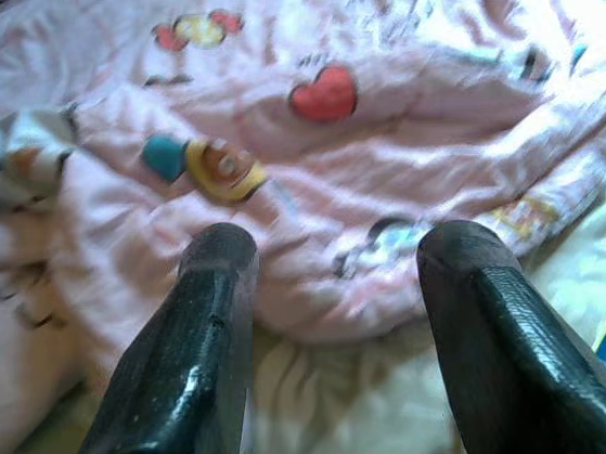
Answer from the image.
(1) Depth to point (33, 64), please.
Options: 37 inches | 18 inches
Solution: 18 inches
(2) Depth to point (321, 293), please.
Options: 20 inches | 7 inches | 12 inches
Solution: 12 inches
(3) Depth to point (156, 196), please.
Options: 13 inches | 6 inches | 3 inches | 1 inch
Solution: 13 inches
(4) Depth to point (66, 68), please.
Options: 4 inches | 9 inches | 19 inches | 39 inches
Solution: 19 inches
